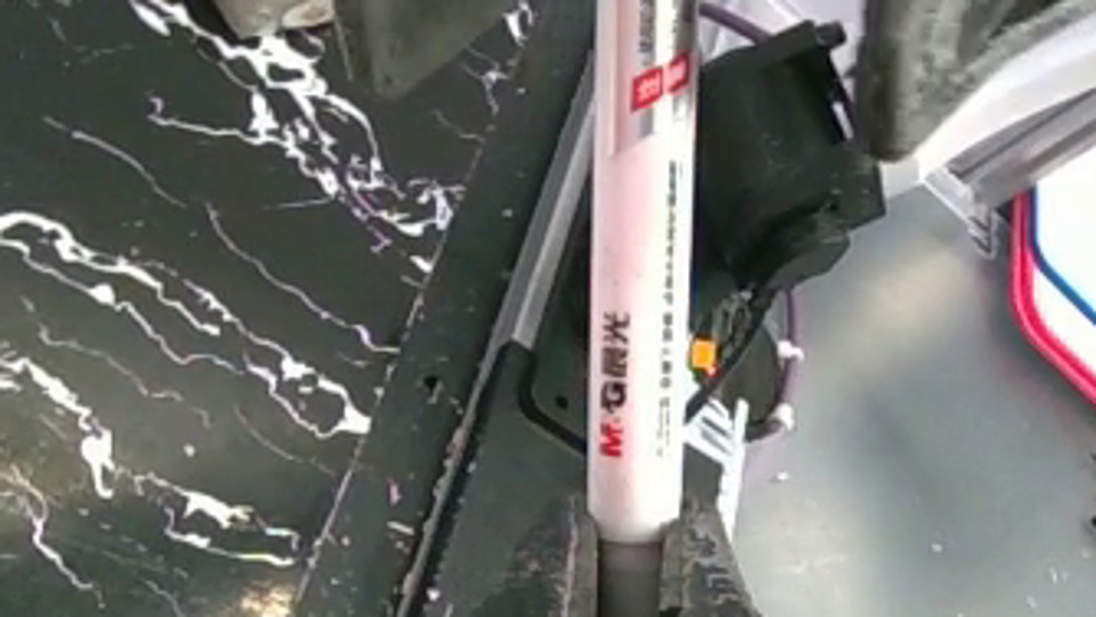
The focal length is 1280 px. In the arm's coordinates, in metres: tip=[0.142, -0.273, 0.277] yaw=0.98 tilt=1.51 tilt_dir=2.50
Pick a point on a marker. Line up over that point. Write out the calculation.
Marker: pixel (667, 54)
Going straight down, the gripper lands at: (622, 528)
Offset right in the image ≈ -0.025 m (as if seen from straight overhead; perspective puts the point's pixel right of the landing spot)
Offset up in the image ≈ 0.029 m
Image right, in the arm's axes = (cos(yaw), sin(yaw)) = (cos(0.98), sin(0.98)) = (0.557, 0.830)
Image up, in the arm's axes = (-sin(yaw), cos(yaw)) = (-0.830, 0.557)
Move = offset right × image right + offset up × image up = -0.025 × (0.557, 0.830) + 0.029 × (-0.830, 0.557) = (-0.038, -0.005) m
Goal = tip + move = (0.142, -0.273) + (-0.038, -0.005) = (0.104, -0.278) m
Distance to move = √((-0.038)² + (-0.005)²) = 0.038 m
Lined up before moving (within 0.02 m)? 0.038 ≥ 0.02, so no
